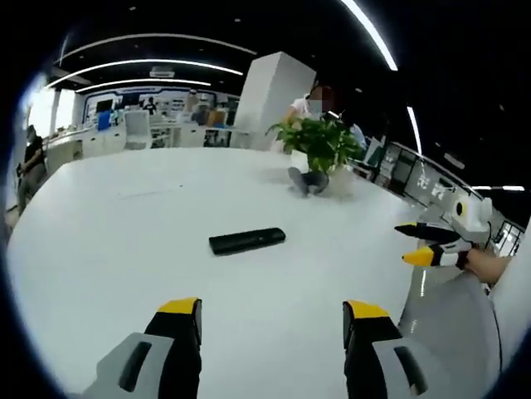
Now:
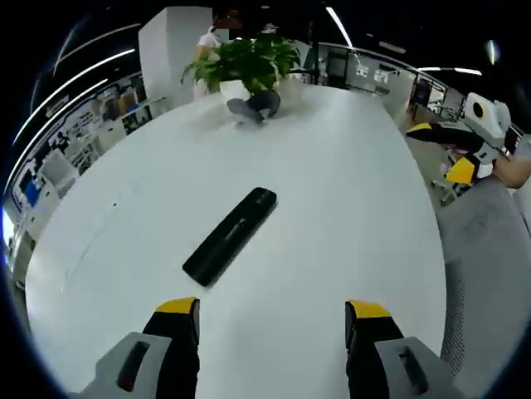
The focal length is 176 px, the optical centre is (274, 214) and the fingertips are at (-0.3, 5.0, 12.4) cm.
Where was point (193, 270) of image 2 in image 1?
[215, 243]
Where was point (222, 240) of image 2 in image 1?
[241, 240]
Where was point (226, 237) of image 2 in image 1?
[245, 240]
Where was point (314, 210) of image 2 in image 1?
[304, 257]
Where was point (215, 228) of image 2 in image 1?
[241, 232]
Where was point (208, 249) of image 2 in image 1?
[231, 239]
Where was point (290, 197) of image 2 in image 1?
[295, 244]
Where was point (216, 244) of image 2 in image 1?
[236, 239]
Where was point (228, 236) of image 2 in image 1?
[246, 240]
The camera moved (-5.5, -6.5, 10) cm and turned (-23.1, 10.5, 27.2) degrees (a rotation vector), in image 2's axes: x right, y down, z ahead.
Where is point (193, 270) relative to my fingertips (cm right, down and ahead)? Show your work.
Same point in image 1: (215, 243)
Lens distortion: large, but it has little effect on this depth
Corrected for the turn = (215, 243) rotated by (23.1, -10.5, -27.2) degrees = (183, 207)
Shift in y = 207 - 270 = -63 px
Pixels from centre = 207 - 214 = -7 px
Depth = (focal length × move down - pixels from centre × move ahead) / shift = (176 × (-6.5) - (-7) × 10) / (-63) = (-1144 - (-70)) / (-63) = -1074 / (-63) = 17.0 cm
Right of the camera ≈ -8.8 cm
Down from the camera ≈ 6.1 cm
From the fingertips = (right, down, depth) - fingertips = (-8.8, 6.1, 17.0) - (-0.3, 5.0, 12.4) = (-8.5, 1.1, 4.6) cm
Between the fingers? no
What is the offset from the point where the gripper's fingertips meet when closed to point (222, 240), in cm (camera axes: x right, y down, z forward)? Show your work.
Same point in image 1: (241, 240)
Lens distortion: small
Corrected for the turn = (241, 240) rotated by (23.1, -10.5, -27.2) degrees = (206, 191)
Shift in y = 191 - 240 = -49 px
Pixels from centre = 191 - 214 = -23 px
Depth = (focal length × move down - pixels from centre × move ahead) / shift = (176 × (-6.5) - (-23) × 10) / (-49) = (-1144 - (-230)) / (-49) = -914 / (-49) = 18.7 cm
Right of the camera ≈ -5.7 cm
Down from the camera ≈ 2.9 cm
From the fingertips = (right, down, depth) - fingertips = (-5.7, 2.9, 18.7) - (-0.3, 5.0, 12.4) = (-5.4, -2.1, 6.3) cm
Between the fingers? no
